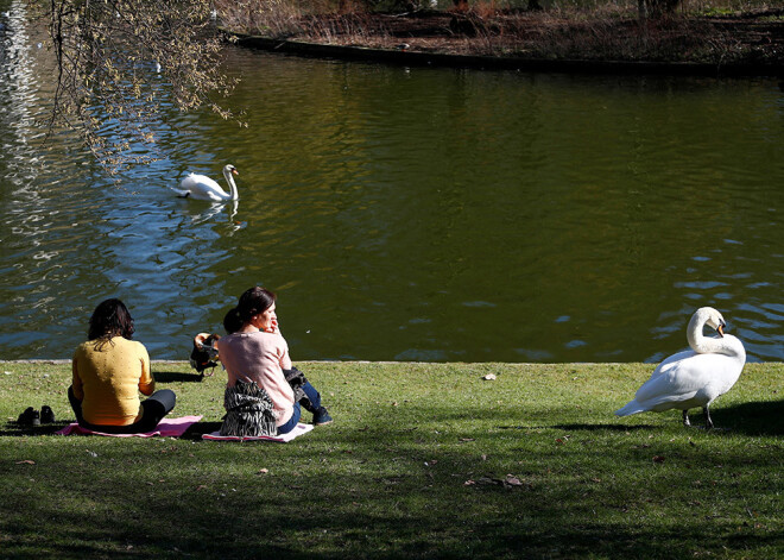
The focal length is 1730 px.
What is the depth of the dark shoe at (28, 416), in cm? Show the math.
Opposite edges: (16, 421), (40, 421)
True span across the view ≈ 21.4 cm
Span in the image = 40 − 16 = 24 px
Distance = focal length × true span / span in the image = 1730 × 21.4 / 24 = 1542.6 cm
